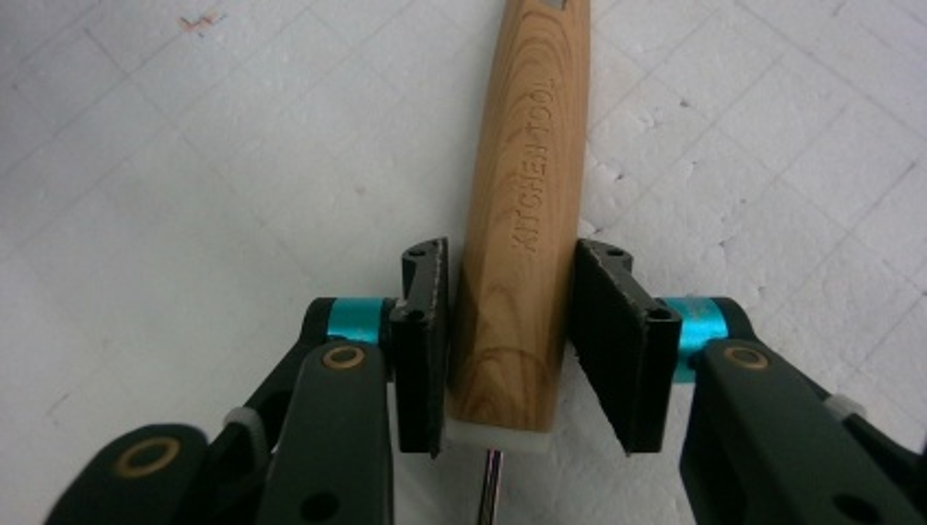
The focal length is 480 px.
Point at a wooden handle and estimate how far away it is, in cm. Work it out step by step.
Pixel: (510, 316)
Endpoints: (471, 206), (575, 218)
Size in pixels = √((575 - 471)² + (218 - 206)²) = 105 px
Physical size ≈ 2.2 cm
Depth = focal length × physical size / size in pixels = 480 × 2.2 / 105 = 10.1 cm
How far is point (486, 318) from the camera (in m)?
0.09
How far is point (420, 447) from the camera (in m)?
0.07
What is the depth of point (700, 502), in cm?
6.6
